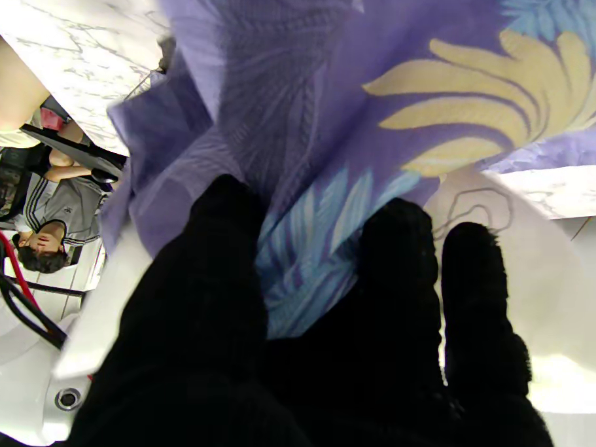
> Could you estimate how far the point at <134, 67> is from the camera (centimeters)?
37.3 cm or so.
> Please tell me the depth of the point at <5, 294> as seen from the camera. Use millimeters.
223 mm from the camera.
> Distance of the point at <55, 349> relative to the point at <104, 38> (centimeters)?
Best guess: 26.8 cm.
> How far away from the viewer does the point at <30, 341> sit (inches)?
About 8.2 in from the camera.
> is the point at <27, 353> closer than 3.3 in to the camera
no
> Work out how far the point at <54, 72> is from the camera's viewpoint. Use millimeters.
Roughly 437 mm.
